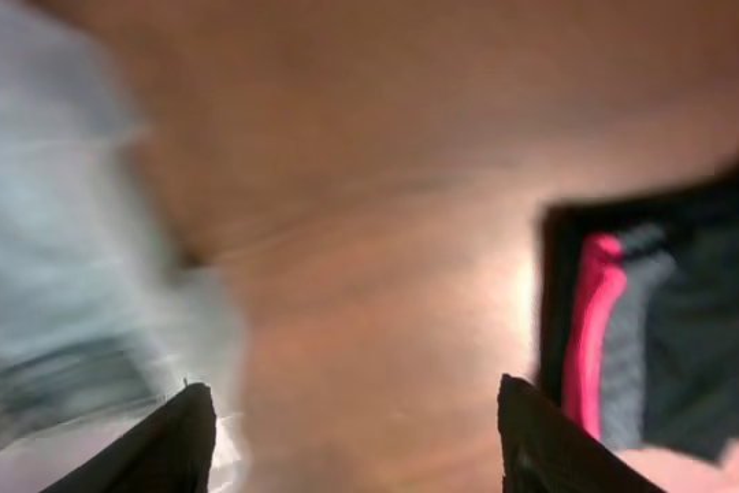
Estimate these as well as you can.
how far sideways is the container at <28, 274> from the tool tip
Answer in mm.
232 left
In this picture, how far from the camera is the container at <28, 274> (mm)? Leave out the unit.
327
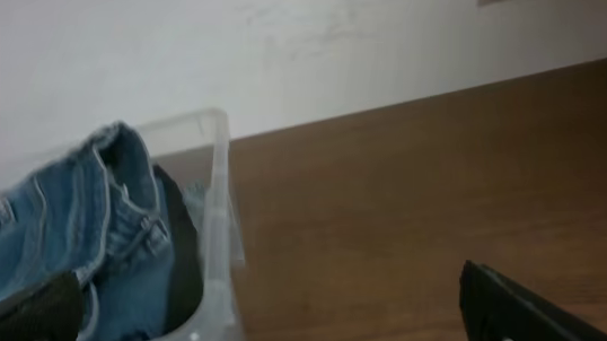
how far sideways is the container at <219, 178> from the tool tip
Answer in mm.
26 left
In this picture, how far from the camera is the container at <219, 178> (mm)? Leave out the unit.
254
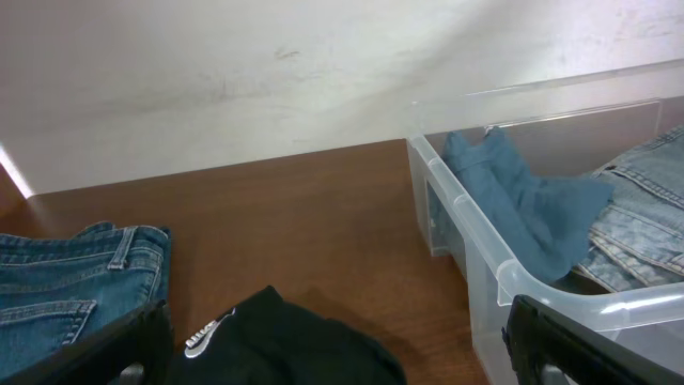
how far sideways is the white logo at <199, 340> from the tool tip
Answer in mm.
97 left
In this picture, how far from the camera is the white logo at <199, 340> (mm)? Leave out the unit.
235
